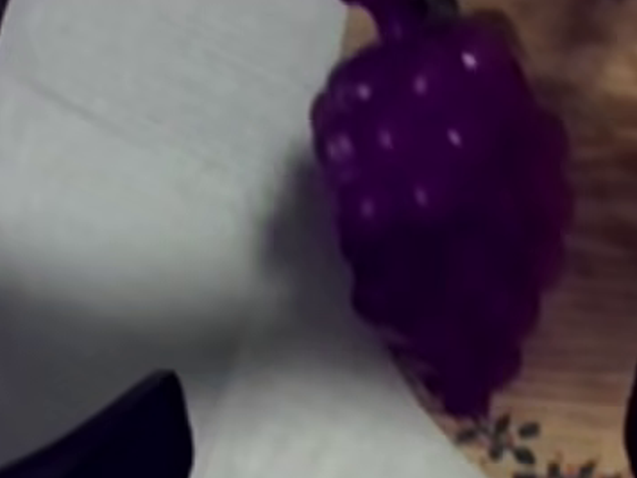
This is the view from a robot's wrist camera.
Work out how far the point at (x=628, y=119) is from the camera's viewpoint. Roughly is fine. The camera is separated from the point at (x=628, y=119) by 20 cm.
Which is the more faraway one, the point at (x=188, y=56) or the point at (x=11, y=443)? In this photo, of the point at (x=188, y=56) and the point at (x=11, y=443), the more distant one is the point at (x=11, y=443).
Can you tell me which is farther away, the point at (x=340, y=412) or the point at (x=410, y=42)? Out of the point at (x=340, y=412) and the point at (x=410, y=42), the one further from the camera is the point at (x=340, y=412).
